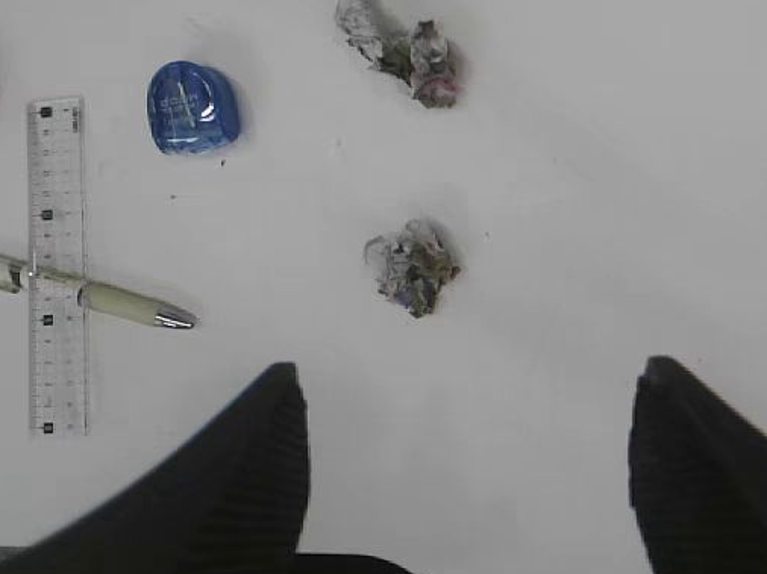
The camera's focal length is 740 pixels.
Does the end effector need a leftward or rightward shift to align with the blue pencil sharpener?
left
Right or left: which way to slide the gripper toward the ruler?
left
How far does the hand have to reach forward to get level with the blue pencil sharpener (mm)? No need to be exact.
228
